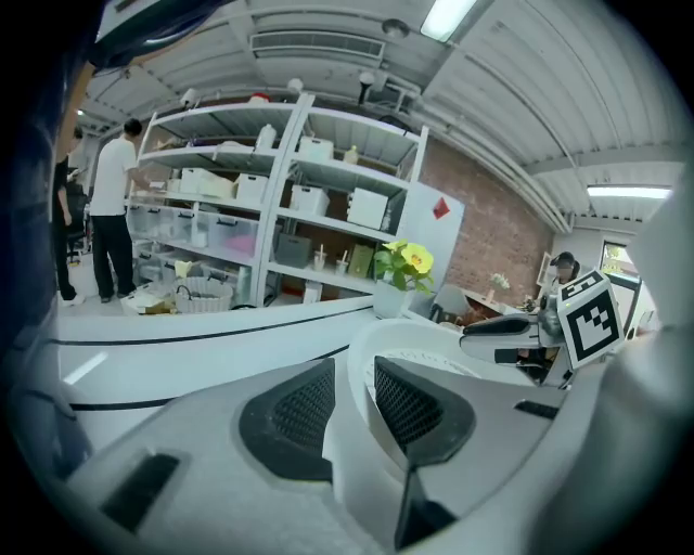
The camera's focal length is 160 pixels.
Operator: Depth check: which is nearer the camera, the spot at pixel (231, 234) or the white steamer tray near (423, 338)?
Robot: The white steamer tray near (423, 338).
